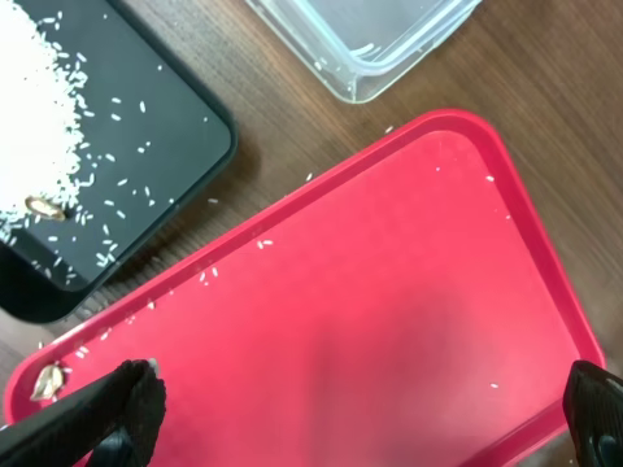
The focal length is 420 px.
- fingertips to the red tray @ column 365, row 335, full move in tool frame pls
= right: 0.1 cm, down: 15.1 cm, forward: 19.9 cm
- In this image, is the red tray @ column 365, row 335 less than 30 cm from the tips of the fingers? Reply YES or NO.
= YES
